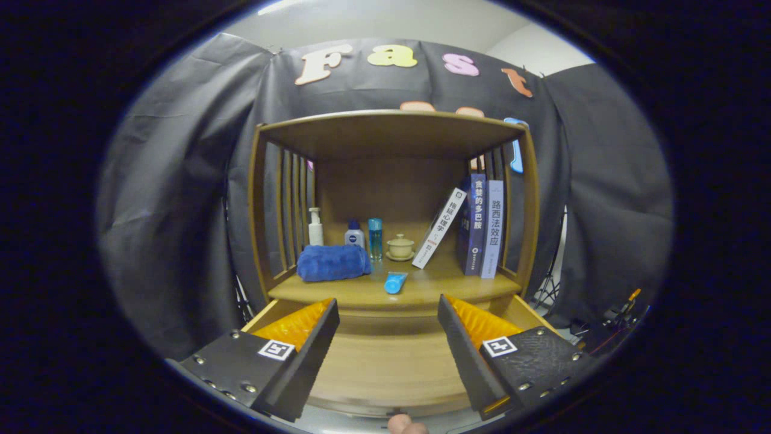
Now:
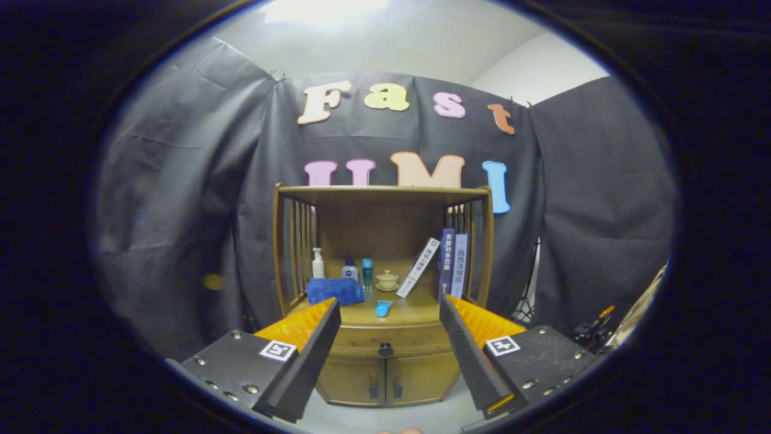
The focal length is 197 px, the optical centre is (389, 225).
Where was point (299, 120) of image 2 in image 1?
[296, 82]
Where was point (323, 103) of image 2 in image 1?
[322, 64]
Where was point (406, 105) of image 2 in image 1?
[413, 62]
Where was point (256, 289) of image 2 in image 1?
[248, 264]
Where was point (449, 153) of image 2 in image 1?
[467, 105]
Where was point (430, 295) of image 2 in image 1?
[454, 265]
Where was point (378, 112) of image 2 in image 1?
[383, 68]
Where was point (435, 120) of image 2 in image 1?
[447, 76]
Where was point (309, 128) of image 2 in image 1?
[308, 87]
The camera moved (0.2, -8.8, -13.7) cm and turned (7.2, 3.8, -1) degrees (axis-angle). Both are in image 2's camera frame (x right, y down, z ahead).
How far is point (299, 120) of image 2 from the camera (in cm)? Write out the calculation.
Match in image 1: (296, 82)
Lens distortion: too large to triangulate
Depth by eye ≈ 80.6 cm
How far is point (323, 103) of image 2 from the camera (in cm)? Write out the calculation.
Match in image 1: (322, 64)
Lens distortion: too large to triangulate
Depth by eye ≈ 82.3 cm
